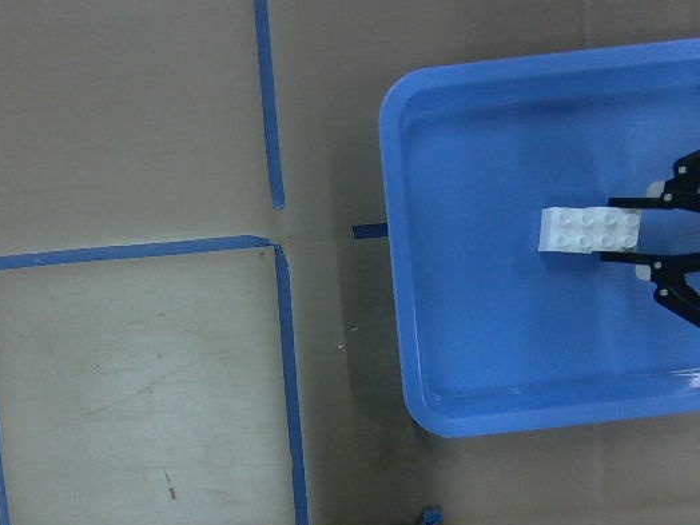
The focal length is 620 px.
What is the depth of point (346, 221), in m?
0.474
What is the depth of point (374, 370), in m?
0.486
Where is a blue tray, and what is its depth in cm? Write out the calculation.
Location: (520, 337)
Edge pixels: (537, 56), (570, 424)
Size in pixels = √((570 − 537)² + (424 − 56)²) = 369 px
Real size ≈ 26.1 cm
Depth = focal length × real size ÷ size in pixels = 620 × 26.1 ÷ 369 = 43.9 cm
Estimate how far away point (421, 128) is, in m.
0.466
